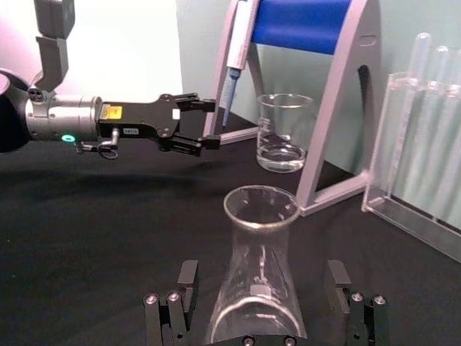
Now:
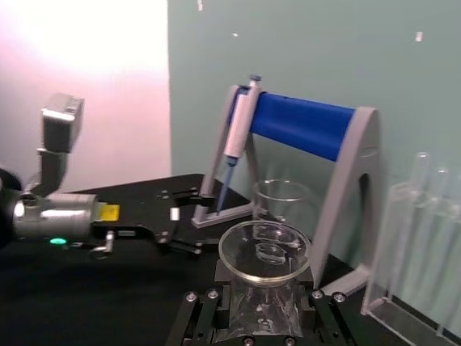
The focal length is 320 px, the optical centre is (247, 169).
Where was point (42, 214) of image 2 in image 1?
[50, 111]
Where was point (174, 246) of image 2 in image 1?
[175, 140]
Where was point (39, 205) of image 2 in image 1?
[46, 101]
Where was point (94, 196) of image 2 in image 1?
[97, 97]
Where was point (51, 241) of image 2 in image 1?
[62, 138]
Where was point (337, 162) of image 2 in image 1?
[335, 54]
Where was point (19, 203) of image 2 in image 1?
[28, 100]
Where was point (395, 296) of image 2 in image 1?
[395, 195]
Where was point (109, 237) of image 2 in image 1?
[114, 133]
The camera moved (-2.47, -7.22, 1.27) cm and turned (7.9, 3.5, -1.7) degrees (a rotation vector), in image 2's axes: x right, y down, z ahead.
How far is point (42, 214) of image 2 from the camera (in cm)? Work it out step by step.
In image 1: (50, 111)
Lens distortion: small
Without the rotation = (50, 111) rotated by (-7.9, -3.5, 1.7) degrees = (27, 148)
Disparity in y = 148 - 214 = -66 px
Pixels from centre = 148 - 169 = -21 px
Depth = (focal length * move down - pixels from centre * move ahead) / disparity = (320 * (-7.22) - (-21) * 1.27) / (-66) = (-2310.4 - (-26.67)) / (-66) = -2283.73 / (-66) = 34.6 cm
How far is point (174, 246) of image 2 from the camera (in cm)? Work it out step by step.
In image 1: (175, 140)
Lens distortion: small
Without the rotation = (175, 140) rotated by (-7.9, -3.5, 1.7) degrees = (155, 182)
Disparity in y = 182 - 246 = -64 px
Pixels from centre = 182 - 169 = 13 px
Depth = (focal length * move down - pixels from centre * move ahead) / disparity = (320 * (-7.22) - 13 * 1.27) / (-64) = (-2310.4 - 16.51) / (-64) = -2326.91 / (-64) = 36.4 cm
